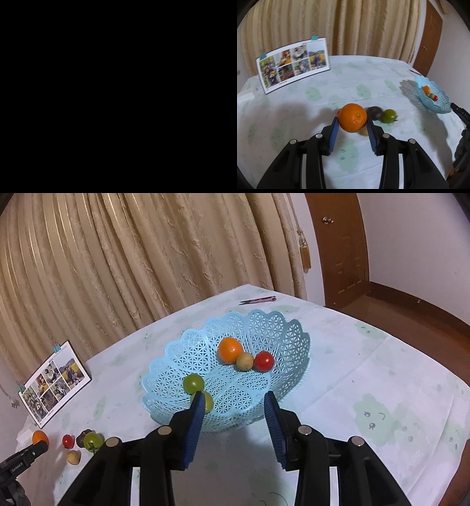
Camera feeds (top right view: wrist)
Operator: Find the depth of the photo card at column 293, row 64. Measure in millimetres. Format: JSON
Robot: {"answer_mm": 254}
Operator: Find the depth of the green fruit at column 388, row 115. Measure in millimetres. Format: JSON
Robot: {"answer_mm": 184}
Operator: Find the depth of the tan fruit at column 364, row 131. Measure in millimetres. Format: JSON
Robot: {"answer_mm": 158}
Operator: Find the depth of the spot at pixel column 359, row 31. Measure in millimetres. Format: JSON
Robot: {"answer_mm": 616}
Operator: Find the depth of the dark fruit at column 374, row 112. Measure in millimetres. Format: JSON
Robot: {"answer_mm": 191}
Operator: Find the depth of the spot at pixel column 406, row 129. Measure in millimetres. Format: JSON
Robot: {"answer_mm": 182}
